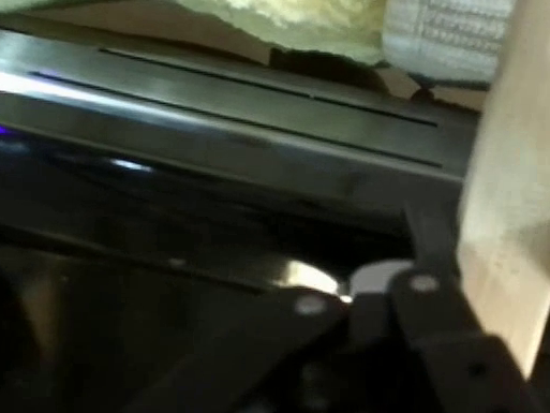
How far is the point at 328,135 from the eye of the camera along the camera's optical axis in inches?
9.50

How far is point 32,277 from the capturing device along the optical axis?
20.7 centimetres

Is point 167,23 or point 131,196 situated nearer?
point 131,196

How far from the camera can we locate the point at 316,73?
0.304 metres

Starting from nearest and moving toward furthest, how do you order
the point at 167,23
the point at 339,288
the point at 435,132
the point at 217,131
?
1. the point at 339,288
2. the point at 217,131
3. the point at 435,132
4. the point at 167,23

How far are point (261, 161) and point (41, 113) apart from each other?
5.7 cm

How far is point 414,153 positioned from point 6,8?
0.481 feet

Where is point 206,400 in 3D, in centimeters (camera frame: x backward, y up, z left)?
(-10.0, -2.4, 0.8)

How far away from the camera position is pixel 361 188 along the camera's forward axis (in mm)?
200

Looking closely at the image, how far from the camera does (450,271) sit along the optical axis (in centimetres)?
13.0

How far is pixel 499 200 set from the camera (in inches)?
6.23

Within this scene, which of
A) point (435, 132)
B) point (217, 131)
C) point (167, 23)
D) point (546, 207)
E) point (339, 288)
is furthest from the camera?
point (167, 23)

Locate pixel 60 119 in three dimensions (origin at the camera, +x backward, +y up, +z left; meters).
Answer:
(-0.206, 0.022, 0.053)

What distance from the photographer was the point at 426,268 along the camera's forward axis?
0.427ft

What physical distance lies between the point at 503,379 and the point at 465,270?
7.4cm

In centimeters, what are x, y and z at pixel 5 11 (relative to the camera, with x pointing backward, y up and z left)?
(-28.0, 6.7, 9.1)

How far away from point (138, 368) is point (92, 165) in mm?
54

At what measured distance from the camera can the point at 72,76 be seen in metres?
0.250

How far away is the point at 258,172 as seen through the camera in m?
0.199

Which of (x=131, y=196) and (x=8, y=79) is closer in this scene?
(x=131, y=196)

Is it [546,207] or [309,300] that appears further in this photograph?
[546,207]

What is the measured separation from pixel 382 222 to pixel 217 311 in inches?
1.88
